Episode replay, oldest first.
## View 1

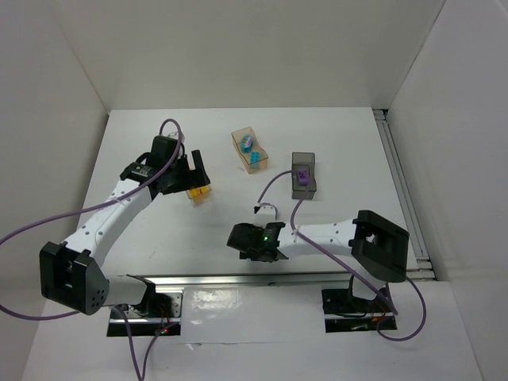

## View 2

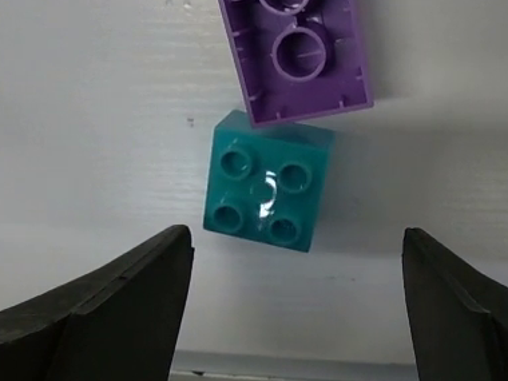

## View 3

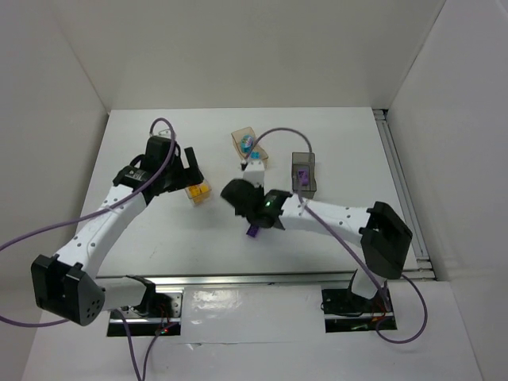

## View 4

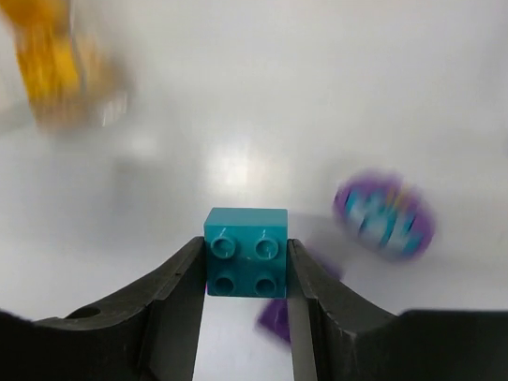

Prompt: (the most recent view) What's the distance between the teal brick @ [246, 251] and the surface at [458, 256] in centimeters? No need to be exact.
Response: Approx. 18cm.

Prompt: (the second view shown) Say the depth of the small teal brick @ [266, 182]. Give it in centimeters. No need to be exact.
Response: Approx. 14cm.

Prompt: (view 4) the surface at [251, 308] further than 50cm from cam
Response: No.

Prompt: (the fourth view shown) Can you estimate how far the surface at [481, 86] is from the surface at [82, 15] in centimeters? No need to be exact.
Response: Approx. 30cm.

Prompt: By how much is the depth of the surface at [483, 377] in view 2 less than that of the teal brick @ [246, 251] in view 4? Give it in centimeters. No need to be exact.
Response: 6cm.

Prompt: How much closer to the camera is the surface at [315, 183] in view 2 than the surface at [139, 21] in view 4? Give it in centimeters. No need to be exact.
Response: 14cm.

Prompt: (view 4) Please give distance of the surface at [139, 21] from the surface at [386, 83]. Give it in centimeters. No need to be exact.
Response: Approx. 19cm.

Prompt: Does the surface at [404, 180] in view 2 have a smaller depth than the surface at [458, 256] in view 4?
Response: Yes.

